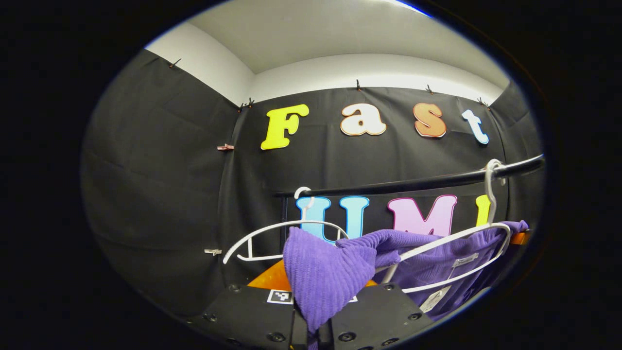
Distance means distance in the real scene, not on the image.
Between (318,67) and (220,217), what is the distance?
2.247 metres

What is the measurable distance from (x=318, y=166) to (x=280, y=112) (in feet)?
1.756

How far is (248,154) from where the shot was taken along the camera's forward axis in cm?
92.6

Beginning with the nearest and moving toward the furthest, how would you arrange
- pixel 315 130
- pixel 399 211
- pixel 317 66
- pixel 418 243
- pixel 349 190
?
pixel 418 243 → pixel 349 190 → pixel 399 211 → pixel 315 130 → pixel 317 66

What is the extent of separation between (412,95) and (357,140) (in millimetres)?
552

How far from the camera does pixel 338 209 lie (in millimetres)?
648

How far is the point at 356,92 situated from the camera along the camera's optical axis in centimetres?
81.7

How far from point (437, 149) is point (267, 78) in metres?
2.507

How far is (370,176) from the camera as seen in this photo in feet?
2.112

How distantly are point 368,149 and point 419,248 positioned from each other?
0.629m

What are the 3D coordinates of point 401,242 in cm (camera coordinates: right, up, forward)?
(8.8, -7.1, 11.8)

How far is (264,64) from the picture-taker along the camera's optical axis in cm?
192.8

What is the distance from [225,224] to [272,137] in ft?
2.194

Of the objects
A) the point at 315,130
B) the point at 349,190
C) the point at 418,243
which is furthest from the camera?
the point at 315,130

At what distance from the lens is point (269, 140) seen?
0.890 meters

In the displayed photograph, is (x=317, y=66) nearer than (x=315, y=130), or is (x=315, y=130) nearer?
(x=315, y=130)

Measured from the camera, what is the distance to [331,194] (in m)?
0.302

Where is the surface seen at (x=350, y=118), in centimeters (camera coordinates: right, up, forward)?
(22.1, 35.7, 76.0)

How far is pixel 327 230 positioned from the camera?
0.638 metres

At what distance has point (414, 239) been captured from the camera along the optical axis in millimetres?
120

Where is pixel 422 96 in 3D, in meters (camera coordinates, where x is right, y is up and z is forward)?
(0.702, 0.567, 0.644)

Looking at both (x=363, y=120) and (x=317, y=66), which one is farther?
(x=317, y=66)

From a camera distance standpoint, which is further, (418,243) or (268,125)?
(268,125)
